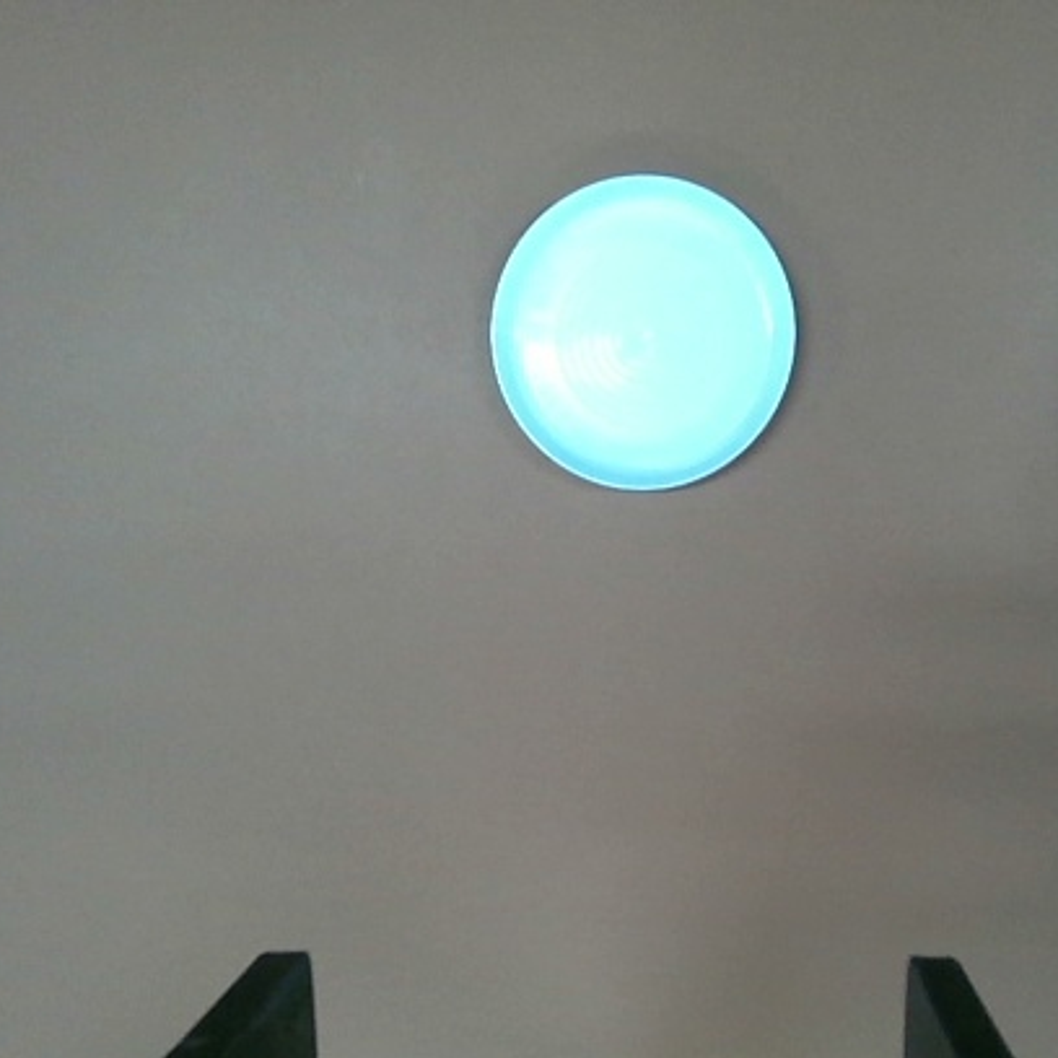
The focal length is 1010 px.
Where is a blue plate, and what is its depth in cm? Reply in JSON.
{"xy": [644, 312], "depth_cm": 62.0}
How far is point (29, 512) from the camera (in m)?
0.668
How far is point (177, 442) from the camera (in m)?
0.655
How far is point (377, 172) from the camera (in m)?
0.619
